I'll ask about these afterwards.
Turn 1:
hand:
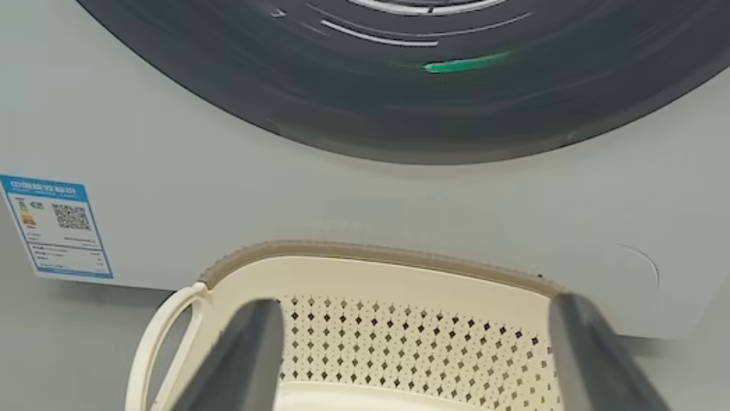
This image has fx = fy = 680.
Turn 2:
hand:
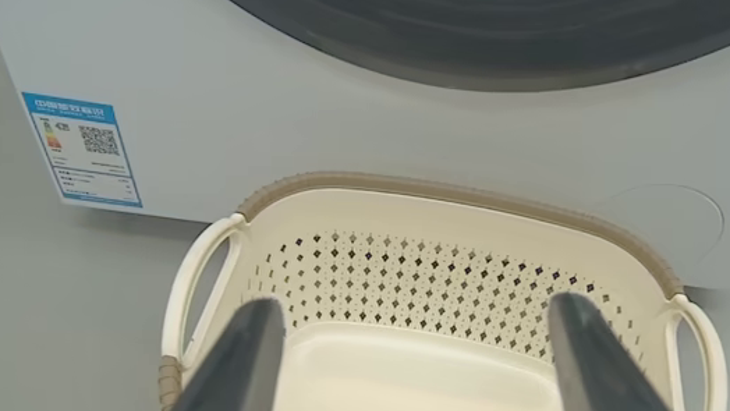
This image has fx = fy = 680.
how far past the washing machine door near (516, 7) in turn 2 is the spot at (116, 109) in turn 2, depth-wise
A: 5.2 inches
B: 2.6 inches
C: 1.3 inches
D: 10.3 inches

A

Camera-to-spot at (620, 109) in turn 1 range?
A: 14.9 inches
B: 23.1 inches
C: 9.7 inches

A

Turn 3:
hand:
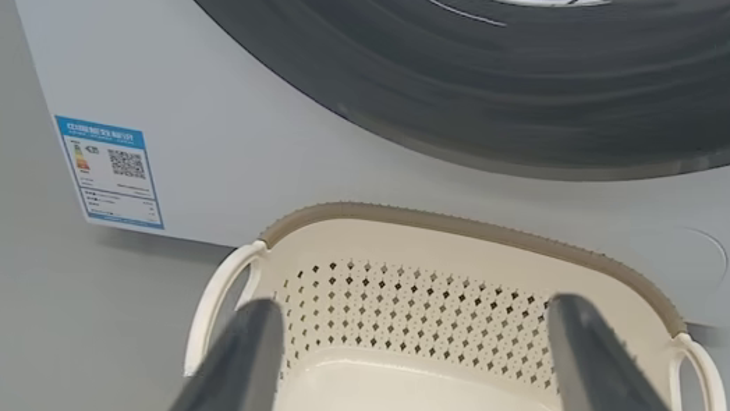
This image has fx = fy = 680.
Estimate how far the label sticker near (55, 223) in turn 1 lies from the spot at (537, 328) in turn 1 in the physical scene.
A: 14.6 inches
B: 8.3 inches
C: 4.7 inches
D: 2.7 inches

A

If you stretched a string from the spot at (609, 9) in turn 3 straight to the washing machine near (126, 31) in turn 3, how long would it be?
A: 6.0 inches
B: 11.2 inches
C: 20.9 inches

B

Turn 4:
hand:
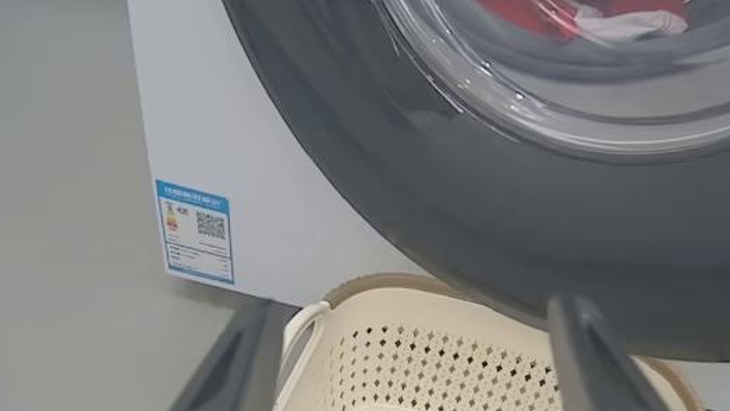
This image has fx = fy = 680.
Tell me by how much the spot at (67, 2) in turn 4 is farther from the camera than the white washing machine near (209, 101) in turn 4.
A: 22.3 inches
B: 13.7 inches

A

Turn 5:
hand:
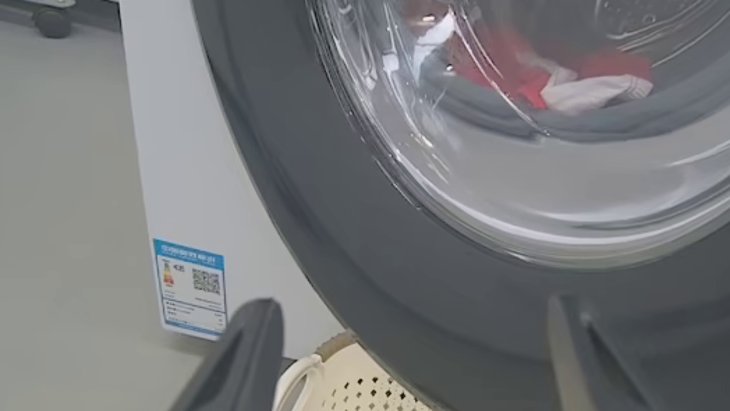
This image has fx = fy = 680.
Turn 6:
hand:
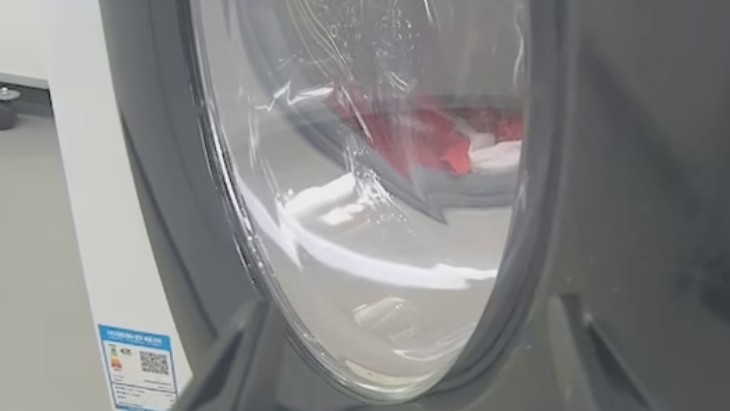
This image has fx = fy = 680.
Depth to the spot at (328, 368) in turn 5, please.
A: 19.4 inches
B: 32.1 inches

A

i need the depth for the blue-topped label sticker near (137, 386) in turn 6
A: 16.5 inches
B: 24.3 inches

B

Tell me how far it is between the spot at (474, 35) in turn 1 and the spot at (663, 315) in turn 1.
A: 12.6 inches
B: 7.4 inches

A

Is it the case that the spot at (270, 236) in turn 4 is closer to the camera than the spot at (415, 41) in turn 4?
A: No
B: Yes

A

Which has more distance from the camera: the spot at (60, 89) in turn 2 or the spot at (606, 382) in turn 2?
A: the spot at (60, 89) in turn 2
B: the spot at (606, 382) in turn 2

A

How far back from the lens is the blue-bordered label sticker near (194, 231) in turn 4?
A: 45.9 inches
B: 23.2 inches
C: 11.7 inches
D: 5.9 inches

B

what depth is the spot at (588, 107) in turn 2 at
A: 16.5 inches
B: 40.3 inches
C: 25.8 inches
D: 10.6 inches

A

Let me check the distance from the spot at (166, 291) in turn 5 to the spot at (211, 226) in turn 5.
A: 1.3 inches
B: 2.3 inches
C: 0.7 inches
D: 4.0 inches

D

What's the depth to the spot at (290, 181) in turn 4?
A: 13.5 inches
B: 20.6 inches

B

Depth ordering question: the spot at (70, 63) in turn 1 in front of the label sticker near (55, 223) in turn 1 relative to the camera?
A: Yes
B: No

A

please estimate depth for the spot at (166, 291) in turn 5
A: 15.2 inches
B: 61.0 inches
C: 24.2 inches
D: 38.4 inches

C

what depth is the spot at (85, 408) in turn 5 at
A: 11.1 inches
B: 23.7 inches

B

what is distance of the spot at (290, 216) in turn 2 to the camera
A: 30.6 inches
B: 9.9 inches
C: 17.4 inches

C

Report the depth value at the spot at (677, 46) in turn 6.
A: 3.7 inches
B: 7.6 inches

A

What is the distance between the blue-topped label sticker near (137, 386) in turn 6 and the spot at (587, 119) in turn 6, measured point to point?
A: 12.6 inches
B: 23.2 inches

B

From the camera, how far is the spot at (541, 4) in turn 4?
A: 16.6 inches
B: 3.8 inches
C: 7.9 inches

A

